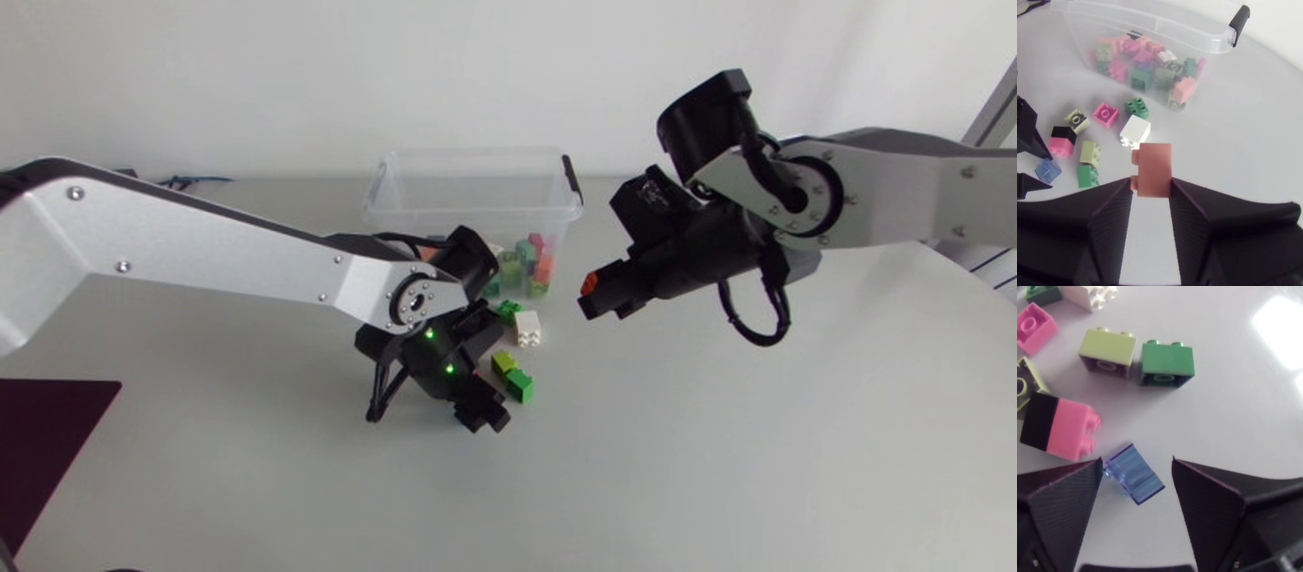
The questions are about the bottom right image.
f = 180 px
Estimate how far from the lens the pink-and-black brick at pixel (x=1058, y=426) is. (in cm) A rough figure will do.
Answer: 9 centimetres
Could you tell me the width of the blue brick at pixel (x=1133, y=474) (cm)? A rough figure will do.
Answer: 2 centimetres
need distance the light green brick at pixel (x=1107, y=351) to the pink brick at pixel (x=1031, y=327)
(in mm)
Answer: 70 millimetres
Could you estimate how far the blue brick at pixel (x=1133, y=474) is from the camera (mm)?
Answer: 94 millimetres
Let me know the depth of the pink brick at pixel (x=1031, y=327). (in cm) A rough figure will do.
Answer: 11 centimetres
